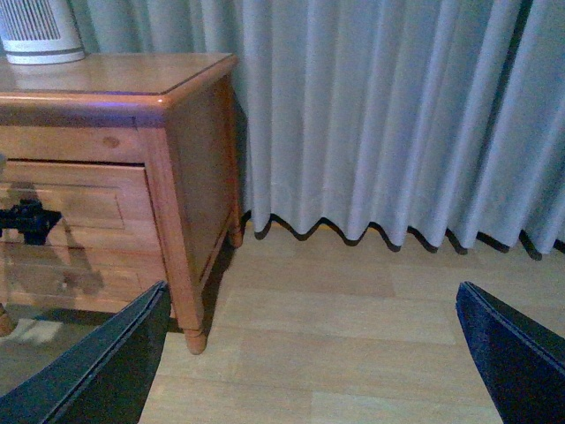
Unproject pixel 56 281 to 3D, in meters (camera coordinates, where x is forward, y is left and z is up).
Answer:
(0.610, 0.395, -0.114)

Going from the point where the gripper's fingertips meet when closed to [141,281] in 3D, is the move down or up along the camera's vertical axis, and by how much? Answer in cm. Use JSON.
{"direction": "down", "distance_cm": 8.8}

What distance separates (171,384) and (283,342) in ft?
0.761

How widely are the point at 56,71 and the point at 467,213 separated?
0.969 metres

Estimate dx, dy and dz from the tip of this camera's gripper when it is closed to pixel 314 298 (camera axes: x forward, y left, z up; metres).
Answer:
(0.747, -0.069, -0.175)

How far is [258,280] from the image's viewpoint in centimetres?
90.4

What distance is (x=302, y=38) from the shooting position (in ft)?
2.544

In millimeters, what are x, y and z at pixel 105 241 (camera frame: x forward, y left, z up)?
(557, 283, -40)

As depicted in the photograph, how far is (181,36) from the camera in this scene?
0.785 metres

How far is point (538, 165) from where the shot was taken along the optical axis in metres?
0.830

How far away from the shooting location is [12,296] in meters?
0.641

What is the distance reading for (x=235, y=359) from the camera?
70.2 cm

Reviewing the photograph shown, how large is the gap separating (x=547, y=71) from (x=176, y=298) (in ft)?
2.957

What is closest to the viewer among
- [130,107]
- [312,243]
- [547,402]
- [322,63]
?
[547,402]

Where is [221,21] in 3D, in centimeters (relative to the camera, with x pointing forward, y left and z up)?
(74.8, 13.2, 41.7)

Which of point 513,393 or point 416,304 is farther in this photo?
point 416,304

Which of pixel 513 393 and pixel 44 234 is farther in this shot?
pixel 44 234

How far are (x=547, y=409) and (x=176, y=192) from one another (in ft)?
1.561

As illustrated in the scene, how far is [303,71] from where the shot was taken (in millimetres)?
807

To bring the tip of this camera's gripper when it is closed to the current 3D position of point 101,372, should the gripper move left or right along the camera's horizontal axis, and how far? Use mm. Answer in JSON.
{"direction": "left", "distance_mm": 43}

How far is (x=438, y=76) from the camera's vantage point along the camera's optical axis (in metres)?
0.740

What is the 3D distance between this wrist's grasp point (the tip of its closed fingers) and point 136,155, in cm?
44.0

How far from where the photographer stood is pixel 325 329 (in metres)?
0.766

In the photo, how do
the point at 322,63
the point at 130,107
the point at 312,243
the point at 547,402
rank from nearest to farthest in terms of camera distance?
1. the point at 547,402
2. the point at 130,107
3. the point at 322,63
4. the point at 312,243

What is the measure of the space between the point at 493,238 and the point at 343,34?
73.8 centimetres

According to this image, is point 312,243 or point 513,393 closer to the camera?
point 513,393

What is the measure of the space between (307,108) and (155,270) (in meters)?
0.498
